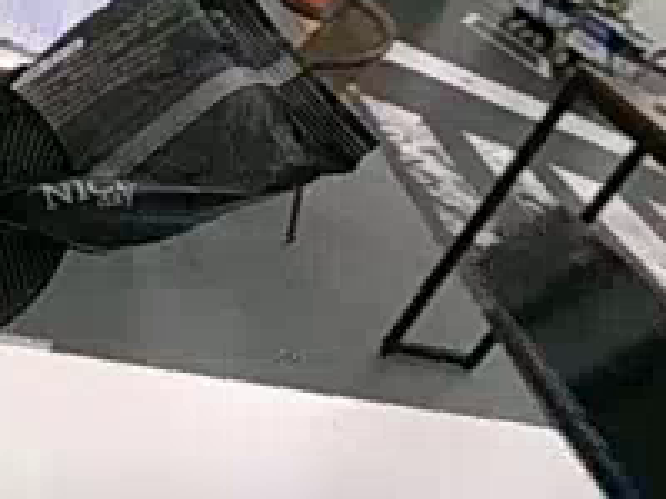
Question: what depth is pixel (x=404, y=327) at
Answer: About 6.8 ft

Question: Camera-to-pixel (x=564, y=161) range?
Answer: About 15.8 ft

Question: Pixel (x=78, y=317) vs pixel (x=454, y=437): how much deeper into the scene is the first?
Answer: About 3.2 ft

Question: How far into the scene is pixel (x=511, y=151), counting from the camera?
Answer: About 14.5 ft

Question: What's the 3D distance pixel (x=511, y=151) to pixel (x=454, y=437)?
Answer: About 12.9 ft

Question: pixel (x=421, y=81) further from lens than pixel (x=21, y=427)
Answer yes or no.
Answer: Yes

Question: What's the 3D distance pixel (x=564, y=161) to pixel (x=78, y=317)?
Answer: About 12.7 ft

